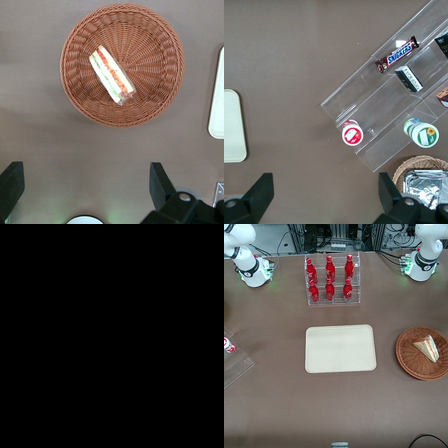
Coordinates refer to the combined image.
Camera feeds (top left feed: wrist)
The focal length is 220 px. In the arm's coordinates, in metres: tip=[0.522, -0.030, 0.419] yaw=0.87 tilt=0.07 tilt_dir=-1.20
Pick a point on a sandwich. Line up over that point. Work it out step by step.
Sandwich: pixel (112, 76)
Where the gripper would land: (104, 80)
Gap right in the image ≈ 0.021 m
Gap up in the image ≈ 0.025 m
Image right, in the arm's axes = (cos(yaw), sin(yaw)) = (cos(0.87), sin(0.87)) = (0.645, 0.764)
Image up, in the arm's axes = (-sin(yaw), cos(yaw)) = (-0.764, 0.645)
Move = gap right × image right + gap up × image up = 0.021 × (0.645, 0.764) + 0.025 × (-0.764, 0.645) = (-0.006, 0.032) m
Target = tip + move = (0.522, -0.030) + (-0.006, 0.032) = (0.516, 0.002) m
Length of the move = √((-0.006)² + 0.032²) = 0.033 m
Lined up before moving (within 0.02 m)? 0.033 ≥ 0.02, so no
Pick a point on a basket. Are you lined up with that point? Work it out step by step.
Basket: pixel (158, 50)
Where the gripper would land: (104, 80)
Gap right in the image ≈ 0.136 m
Gap up in the image ≈ 0.078 m
Image right, in the arm's axes = (cos(yaw), sin(yaw)) = (cos(0.87), sin(0.87)) = (0.645, 0.764)
Image up, in the arm's axes = (-sin(yaw), cos(yaw)) = (-0.764, 0.645)
Move = gap right × image right + gap up × image up = 0.136 × (0.645, 0.764) + 0.078 × (-0.764, 0.645) = (0.028, 0.154) m
Target = tip + move = (0.522, -0.030) + (0.028, 0.154) = (0.550, 0.124) m
Length of the move = √(0.028² + 0.154²) = 0.157 m
Lined up (within 0.02 m)? 0.157 ≥ 0.02, so no
